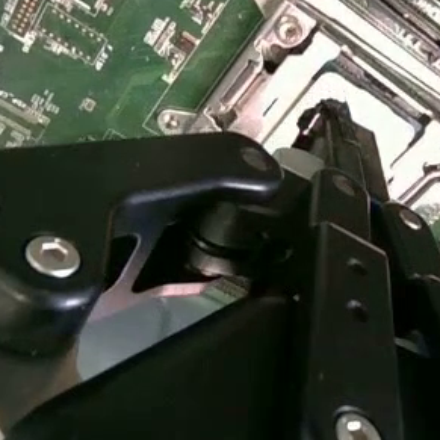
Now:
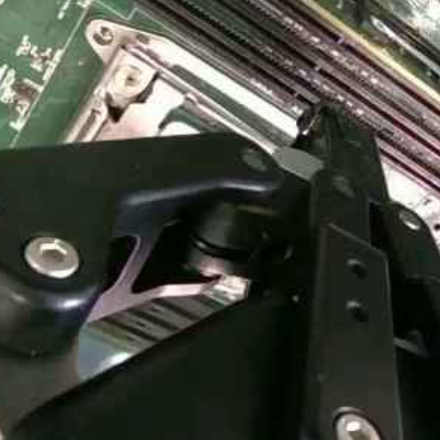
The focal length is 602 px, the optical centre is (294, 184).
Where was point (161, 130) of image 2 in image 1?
[312, 82]
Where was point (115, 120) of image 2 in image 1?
[270, 72]
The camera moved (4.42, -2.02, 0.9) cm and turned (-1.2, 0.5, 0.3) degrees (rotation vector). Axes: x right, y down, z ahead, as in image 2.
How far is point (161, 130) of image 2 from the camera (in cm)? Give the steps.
In image 1: (312, 82)
Lens distortion: small
Corrected for the turn = (312, 82) rotated by (1.2, -0.5, -0.3) degrees = (306, 69)
Parallax in x = 306 − 161 = 145 px
Pixels from centre = 306 − 294 = 12 px
Depth = (focal length × move right − pixels from centre × move ahead) ÷ parallax = (602 × 4.42 − 12 × 0.9) ÷ 145 = (2660.84 − 10.8) ÷ 145 = 2650.04 ÷ 145 = 18.3 cm
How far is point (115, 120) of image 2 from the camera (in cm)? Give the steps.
In image 1: (270, 72)
Lens distortion: small
Corrected for the turn = (270, 72) rotated by (1.2, -0.5, -0.3) degrees = (264, 59)
Parallax in x = 264 − 115 = 149 px
Pixels from centre = 264 − 294 = -30 px
Depth = (focal length × move right − pixels from centre × move ahead) ÷ parallax = (602 × 4.42 − (-30) × 0.9) ÷ 149 = (2660.84 − (-27)) ÷ 149 = 2687.84 ÷ 149 = 18.0 cm
